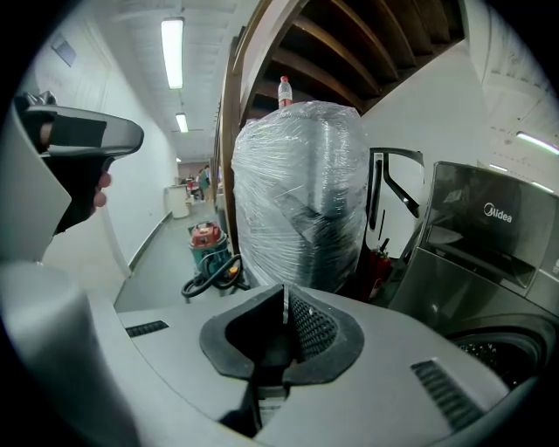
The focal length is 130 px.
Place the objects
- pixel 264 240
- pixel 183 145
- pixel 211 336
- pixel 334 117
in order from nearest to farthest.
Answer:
pixel 211 336, pixel 334 117, pixel 264 240, pixel 183 145

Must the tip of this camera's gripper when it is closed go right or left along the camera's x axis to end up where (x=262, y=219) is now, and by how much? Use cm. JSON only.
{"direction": "left", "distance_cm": 8.3}

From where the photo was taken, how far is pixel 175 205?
2524mm

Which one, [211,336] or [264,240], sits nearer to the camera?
[211,336]

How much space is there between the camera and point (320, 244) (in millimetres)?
433

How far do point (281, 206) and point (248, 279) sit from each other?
2.187ft

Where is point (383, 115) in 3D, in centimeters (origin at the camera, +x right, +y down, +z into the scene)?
(103.8, -112.8, 96.9)

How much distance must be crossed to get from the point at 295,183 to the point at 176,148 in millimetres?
5291

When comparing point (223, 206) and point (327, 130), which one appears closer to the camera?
point (327, 130)

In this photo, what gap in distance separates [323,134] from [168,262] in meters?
1.748

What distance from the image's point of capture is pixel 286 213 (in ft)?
1.459

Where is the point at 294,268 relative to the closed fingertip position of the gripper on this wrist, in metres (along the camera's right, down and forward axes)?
(0.044, 0.117, 0.363)

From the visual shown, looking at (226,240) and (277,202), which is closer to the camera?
(277,202)

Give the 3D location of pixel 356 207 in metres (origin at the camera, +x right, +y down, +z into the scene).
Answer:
(0.305, -0.064, 0.519)

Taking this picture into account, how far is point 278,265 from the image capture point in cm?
51.6

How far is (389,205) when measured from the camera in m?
0.799

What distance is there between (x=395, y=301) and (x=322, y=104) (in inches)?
21.86

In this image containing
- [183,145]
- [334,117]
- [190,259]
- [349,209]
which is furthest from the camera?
[183,145]

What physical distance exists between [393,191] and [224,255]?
4.526 ft

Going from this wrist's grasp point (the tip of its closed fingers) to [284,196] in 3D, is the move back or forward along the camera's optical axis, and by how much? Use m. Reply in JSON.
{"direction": "forward", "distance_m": 0.331}

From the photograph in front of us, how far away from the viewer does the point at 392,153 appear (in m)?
0.721

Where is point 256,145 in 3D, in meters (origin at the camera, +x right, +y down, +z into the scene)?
(-0.114, -0.310, 0.482)

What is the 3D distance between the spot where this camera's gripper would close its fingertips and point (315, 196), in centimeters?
35.9

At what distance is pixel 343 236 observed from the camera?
1.580 feet

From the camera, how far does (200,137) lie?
3.553 metres

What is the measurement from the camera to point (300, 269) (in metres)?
0.462

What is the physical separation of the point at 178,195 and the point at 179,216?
0.506m
